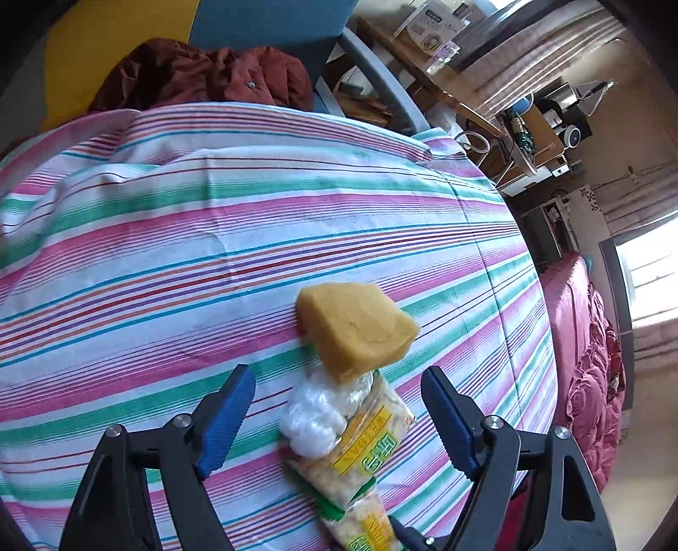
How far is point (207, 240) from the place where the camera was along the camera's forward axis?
0.538ft

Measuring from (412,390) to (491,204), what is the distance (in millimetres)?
401

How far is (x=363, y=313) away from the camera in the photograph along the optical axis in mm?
161

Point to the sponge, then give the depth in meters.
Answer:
(356, 326), 0.152 meters

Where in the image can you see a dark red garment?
(204, 76)

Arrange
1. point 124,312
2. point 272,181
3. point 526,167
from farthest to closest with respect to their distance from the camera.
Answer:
point 526,167 > point 272,181 > point 124,312

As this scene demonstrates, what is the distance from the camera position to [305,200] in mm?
211

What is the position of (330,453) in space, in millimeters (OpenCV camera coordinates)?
(-4, 99, 144)

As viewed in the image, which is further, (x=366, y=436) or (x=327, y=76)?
(x=327, y=76)

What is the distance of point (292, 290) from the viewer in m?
0.188

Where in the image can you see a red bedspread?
[589, 360]

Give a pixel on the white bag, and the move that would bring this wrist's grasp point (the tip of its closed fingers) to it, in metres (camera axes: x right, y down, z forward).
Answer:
(322, 416), offset (-0.008, 0.034, 0.010)

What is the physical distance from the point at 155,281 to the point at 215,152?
105mm

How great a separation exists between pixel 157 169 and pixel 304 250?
131 mm

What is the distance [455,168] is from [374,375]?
0.414 m

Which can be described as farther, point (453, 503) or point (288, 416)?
point (453, 503)

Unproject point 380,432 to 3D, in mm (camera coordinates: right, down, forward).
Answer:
(31, 96, 165)

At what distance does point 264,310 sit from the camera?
175 mm

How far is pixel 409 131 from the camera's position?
1.267ft

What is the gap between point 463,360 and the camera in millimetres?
262

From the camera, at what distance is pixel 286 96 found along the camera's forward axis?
37.3cm
